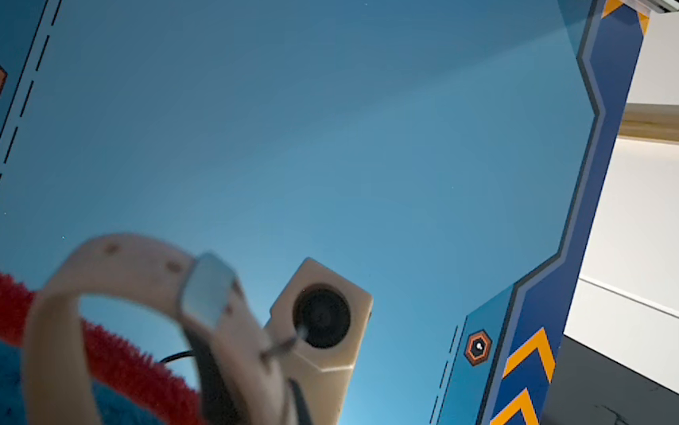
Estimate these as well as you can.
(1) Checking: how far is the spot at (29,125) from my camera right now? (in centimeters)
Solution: 48.1 centimeters
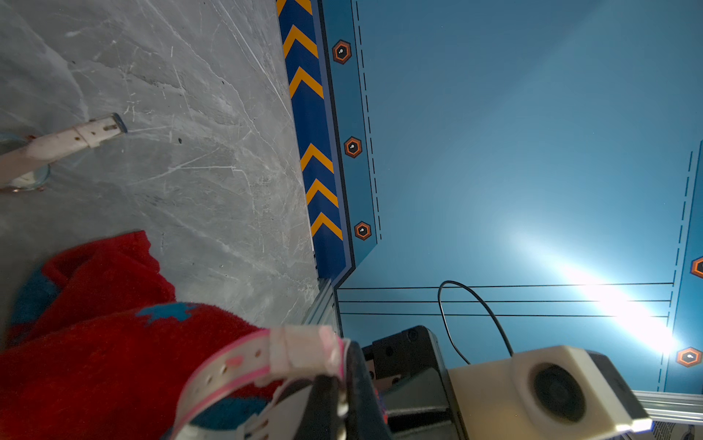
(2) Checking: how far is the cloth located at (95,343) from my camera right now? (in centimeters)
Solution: 10.4 centimeters
